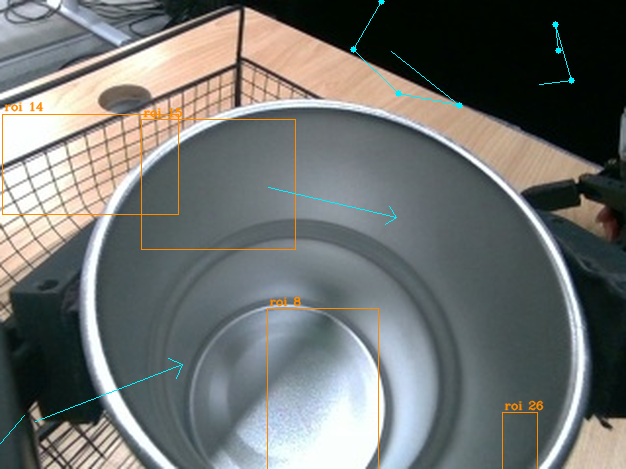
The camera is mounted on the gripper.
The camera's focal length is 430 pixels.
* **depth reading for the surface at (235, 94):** 36.1 centimetres
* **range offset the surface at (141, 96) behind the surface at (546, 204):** 6.3 centimetres
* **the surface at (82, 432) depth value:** 21.0 centimetres
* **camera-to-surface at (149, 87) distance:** 43.1 centimetres
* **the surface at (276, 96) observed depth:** 44.1 centimetres
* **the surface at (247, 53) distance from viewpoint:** 49.7 centimetres
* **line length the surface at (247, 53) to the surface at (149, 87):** 12.8 centimetres
